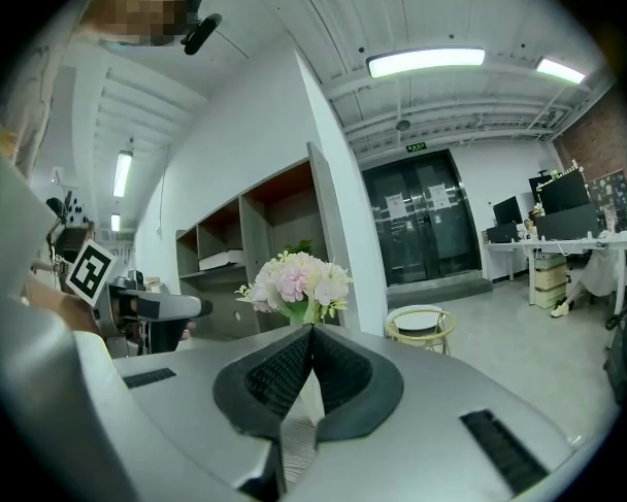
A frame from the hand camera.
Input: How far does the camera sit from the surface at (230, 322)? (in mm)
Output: Estimated at 702 mm.
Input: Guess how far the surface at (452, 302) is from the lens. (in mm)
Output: Close to 2001 mm.
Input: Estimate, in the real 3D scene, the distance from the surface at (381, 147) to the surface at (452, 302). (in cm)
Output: It's about 302.0 cm.
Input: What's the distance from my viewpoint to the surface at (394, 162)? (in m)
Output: Roughly 2.755 m from the viewpoint.
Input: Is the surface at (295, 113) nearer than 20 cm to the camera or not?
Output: No.
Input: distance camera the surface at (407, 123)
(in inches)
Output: Estimated at 59.6 in.
